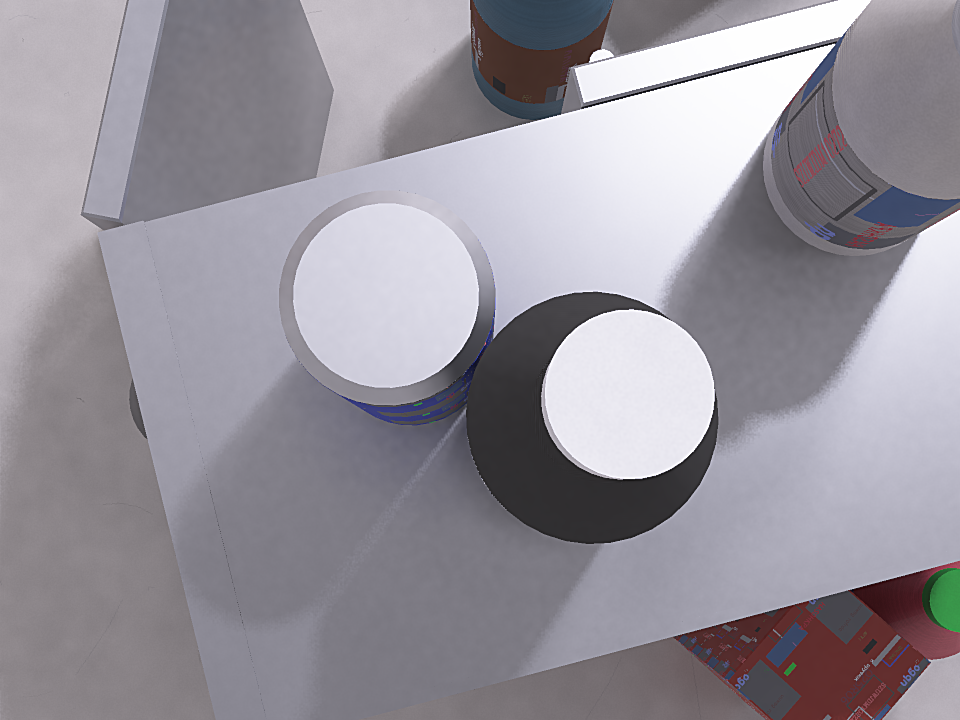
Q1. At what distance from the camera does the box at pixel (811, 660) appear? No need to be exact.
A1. 686 mm

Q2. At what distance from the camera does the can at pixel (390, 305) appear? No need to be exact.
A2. 368 mm

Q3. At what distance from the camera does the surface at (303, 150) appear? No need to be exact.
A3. 855 mm

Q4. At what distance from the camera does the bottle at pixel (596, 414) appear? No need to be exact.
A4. 269 mm

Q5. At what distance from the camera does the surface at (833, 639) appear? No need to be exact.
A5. 687 mm

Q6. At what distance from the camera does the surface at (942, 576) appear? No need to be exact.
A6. 730 mm

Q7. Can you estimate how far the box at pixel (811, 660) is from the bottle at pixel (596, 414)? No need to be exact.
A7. 455 mm

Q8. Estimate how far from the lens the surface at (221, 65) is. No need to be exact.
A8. 609 mm

